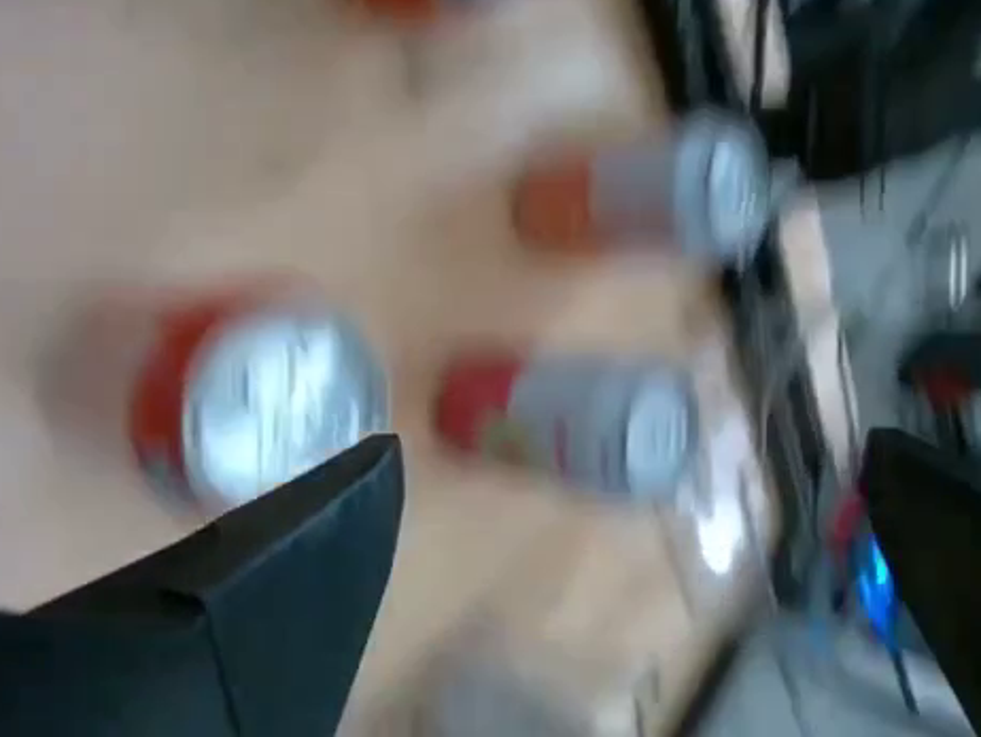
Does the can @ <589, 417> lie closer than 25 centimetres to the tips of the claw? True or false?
True
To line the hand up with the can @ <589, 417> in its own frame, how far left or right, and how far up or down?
Right by 0.1 centimetres, down by 6.8 centimetres
